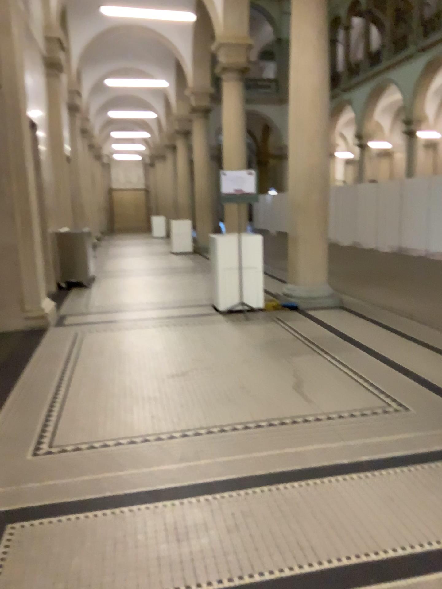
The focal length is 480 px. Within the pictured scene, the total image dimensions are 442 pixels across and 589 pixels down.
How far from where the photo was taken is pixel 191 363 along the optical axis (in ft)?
14.0

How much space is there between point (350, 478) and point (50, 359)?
3.06 meters

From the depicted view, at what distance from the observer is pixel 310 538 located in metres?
2.02

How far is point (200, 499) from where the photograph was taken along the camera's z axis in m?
2.33

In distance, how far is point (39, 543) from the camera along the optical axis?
206 centimetres

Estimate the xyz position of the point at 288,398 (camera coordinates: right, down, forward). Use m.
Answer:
(0.47, 0.76, 3.47)

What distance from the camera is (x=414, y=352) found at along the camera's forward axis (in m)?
4.36

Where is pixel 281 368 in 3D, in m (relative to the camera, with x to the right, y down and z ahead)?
(0.50, 0.64, 4.08)

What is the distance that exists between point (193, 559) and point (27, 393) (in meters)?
2.28

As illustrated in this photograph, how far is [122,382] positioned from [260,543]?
2.12 meters

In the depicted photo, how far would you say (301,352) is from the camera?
4484 mm

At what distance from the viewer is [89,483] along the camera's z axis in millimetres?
2488

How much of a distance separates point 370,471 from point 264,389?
1.24 m

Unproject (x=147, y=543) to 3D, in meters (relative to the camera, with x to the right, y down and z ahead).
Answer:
(-0.31, 1.06, 2.04)

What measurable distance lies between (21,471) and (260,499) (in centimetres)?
131

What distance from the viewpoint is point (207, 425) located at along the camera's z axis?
308cm

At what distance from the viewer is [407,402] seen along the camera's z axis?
10.9 feet
